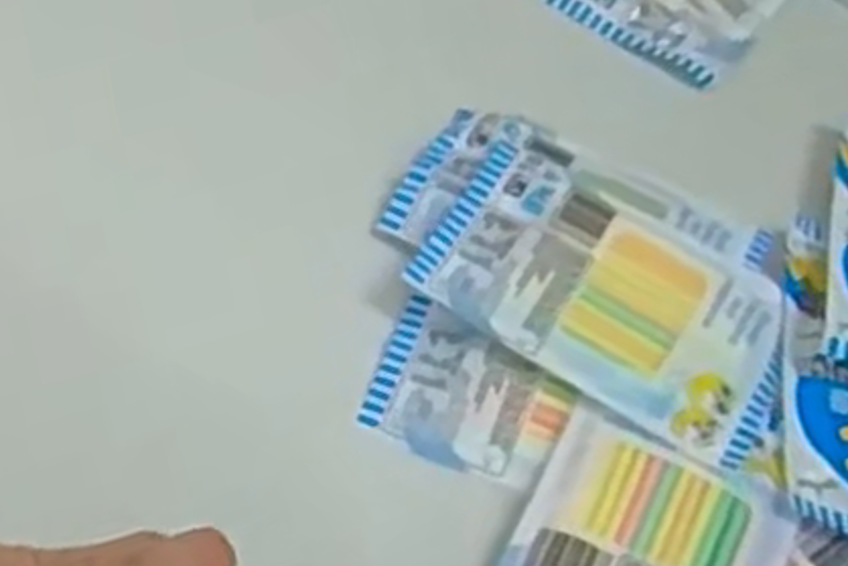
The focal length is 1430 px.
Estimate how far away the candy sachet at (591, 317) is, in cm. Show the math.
Endpoints: (436, 221), (770, 421)
True span ~ 11.1 cm
Apparent span = sqrt((770 - 436)**2 + (421 - 221)**2) = 389 px
Depth = focal length * true span / apparent span = 1430 * 11.1 / 389 = 40.8 cm
